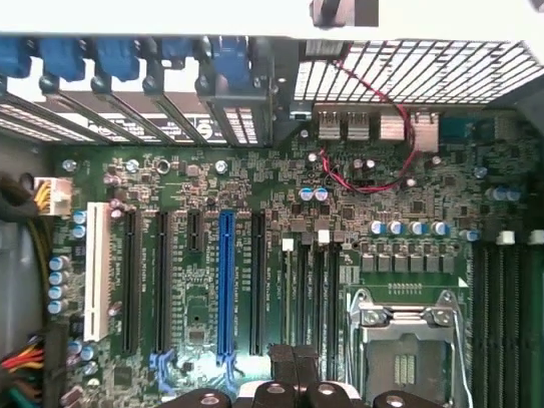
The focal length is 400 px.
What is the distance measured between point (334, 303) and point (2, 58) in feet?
0.696

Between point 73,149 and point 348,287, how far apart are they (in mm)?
202

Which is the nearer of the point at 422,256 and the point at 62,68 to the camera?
the point at 62,68

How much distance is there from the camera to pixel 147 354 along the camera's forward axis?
255 mm

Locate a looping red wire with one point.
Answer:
(379, 188)

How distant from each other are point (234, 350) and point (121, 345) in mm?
71

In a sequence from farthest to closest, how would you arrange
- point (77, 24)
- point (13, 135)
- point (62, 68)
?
1. point (13, 135)
2. point (62, 68)
3. point (77, 24)

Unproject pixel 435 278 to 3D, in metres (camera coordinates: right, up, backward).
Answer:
(0.107, -0.048, -0.256)

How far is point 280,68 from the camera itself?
0.172 metres

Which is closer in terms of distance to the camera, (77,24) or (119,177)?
(77,24)

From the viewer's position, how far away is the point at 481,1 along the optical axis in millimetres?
110

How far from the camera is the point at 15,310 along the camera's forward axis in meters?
0.233

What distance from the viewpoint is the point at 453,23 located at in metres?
0.110

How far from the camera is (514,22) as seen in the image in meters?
0.110

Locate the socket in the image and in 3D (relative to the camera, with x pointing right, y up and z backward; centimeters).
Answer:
(404, 346), at (8.5, -9.2, -25.2)

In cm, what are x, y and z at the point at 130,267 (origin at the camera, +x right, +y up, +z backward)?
(-9.0, -4.0, -25.1)

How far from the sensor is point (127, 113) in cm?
18.1

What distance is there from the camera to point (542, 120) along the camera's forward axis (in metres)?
0.201

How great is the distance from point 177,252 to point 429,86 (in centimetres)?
17.7
